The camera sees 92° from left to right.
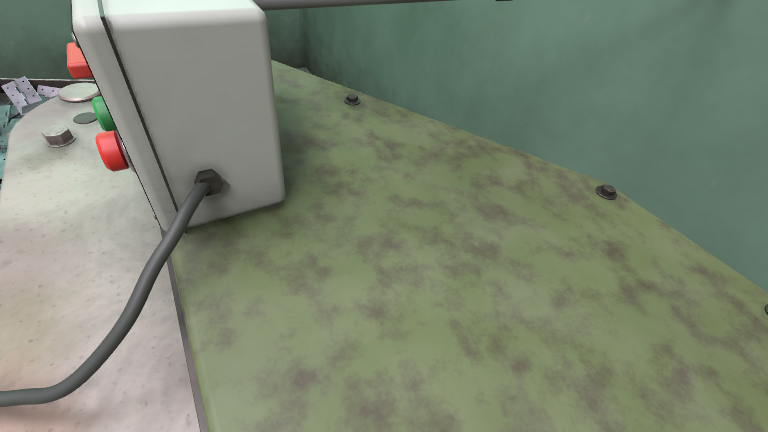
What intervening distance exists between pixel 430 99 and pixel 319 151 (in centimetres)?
133.3

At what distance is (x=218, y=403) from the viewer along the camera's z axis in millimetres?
180

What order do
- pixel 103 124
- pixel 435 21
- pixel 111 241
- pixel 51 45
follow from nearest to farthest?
pixel 103 124, pixel 111 241, pixel 435 21, pixel 51 45

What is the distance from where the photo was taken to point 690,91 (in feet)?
2.61

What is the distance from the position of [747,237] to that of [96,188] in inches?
44.27

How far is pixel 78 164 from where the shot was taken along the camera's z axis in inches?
14.42

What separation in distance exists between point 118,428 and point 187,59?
0.679 feet

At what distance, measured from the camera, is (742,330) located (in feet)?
0.80

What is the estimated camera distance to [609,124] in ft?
3.16

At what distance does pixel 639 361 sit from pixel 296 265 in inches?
8.50

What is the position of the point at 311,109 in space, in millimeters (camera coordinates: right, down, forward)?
(-76, -112, 390)

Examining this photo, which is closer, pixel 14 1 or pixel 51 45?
pixel 14 1

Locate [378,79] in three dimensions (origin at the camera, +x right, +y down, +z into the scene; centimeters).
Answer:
(-2.8, -69.3, 189.0)

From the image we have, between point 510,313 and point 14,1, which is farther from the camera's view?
point 14,1

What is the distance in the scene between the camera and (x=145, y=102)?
190 mm

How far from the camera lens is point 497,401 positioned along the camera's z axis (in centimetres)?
19.4

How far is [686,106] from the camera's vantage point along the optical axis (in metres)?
0.81

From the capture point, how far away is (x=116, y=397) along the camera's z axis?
0.22m

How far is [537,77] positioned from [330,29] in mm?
1503

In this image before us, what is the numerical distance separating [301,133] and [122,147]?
6.32 inches

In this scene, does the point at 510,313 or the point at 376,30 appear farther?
the point at 376,30

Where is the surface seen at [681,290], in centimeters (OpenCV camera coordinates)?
(21.0, 5.2, 26.2)

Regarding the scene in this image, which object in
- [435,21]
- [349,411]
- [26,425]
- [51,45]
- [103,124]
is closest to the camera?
[349,411]
